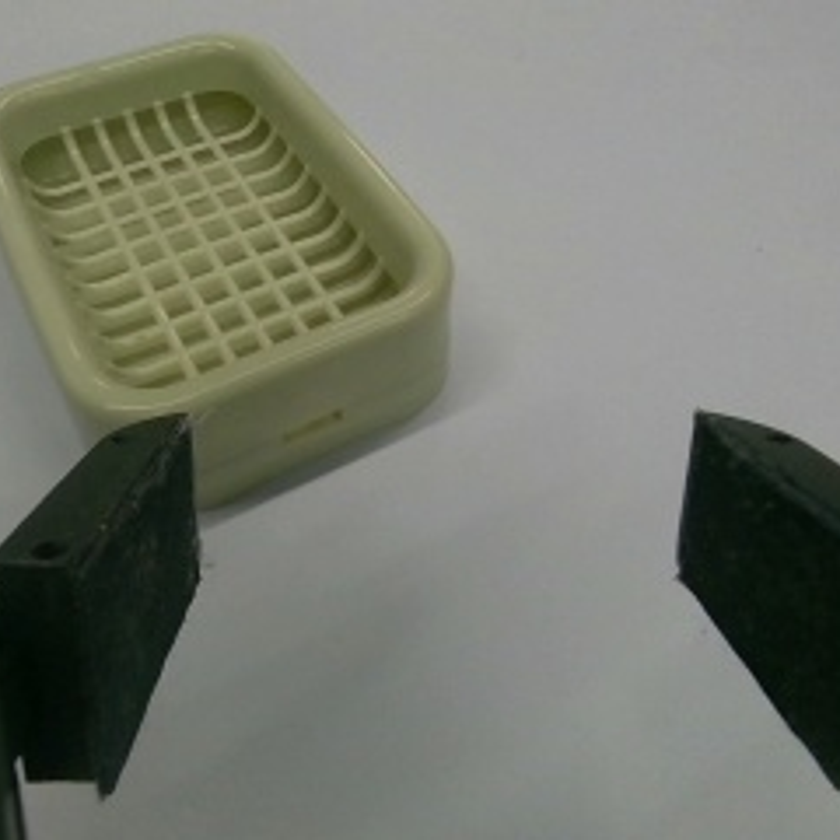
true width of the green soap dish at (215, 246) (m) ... 0.082
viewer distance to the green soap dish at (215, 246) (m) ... 0.183
